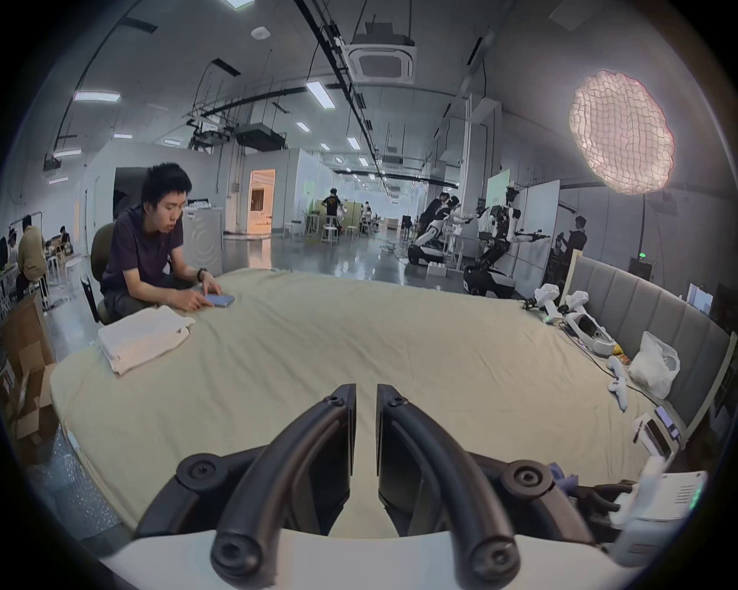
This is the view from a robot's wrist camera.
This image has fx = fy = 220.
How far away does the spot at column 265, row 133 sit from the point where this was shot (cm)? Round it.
around 467 cm
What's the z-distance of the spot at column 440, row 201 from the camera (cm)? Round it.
around 385 cm
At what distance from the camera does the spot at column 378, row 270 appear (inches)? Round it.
around 137 in
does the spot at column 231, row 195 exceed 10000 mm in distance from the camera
no
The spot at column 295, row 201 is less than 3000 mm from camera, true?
no
